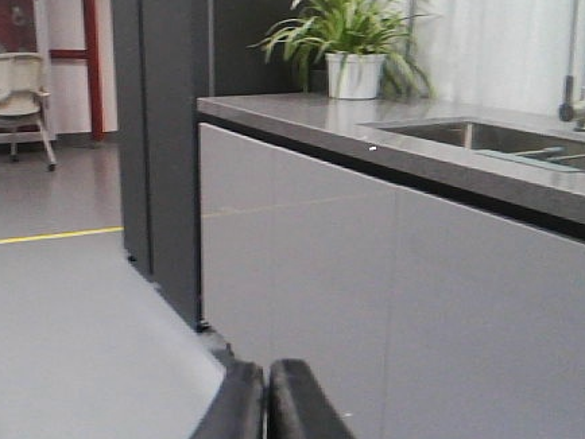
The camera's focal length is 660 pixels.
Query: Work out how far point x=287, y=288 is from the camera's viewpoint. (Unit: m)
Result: 1.68
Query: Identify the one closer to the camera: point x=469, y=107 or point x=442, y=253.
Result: point x=442, y=253
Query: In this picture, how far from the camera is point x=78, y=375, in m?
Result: 2.02
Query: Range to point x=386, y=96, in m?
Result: 2.14
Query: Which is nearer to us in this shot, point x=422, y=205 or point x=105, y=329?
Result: point x=422, y=205
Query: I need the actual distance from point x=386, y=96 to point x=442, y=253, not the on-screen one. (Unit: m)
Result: 1.06
